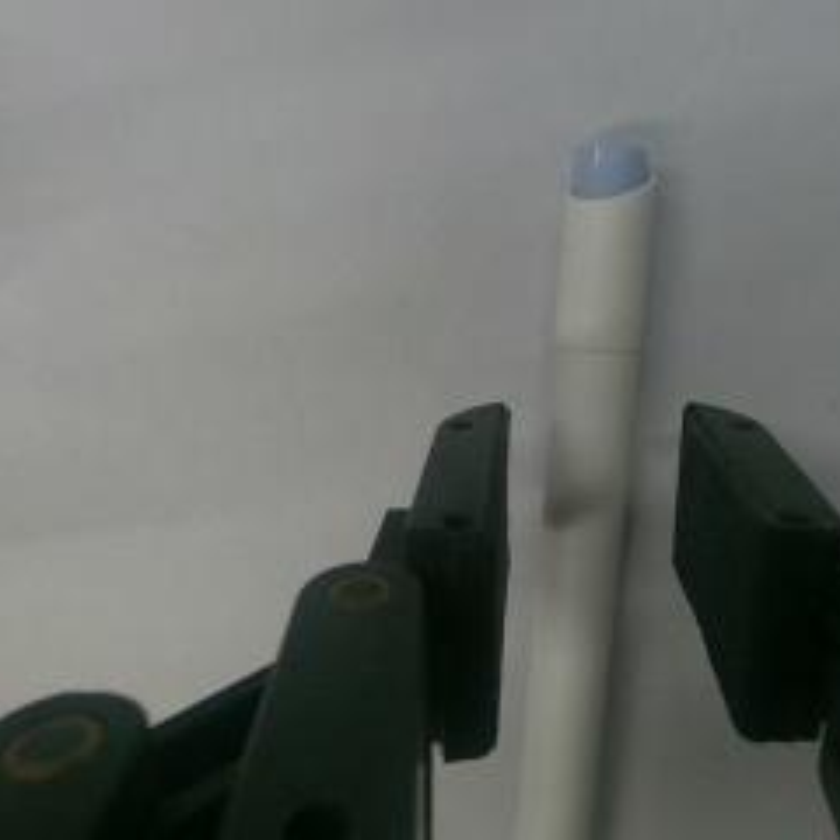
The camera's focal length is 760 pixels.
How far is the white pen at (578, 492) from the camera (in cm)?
11.3
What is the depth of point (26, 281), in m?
0.134
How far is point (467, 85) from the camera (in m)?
0.114
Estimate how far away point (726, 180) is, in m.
0.109
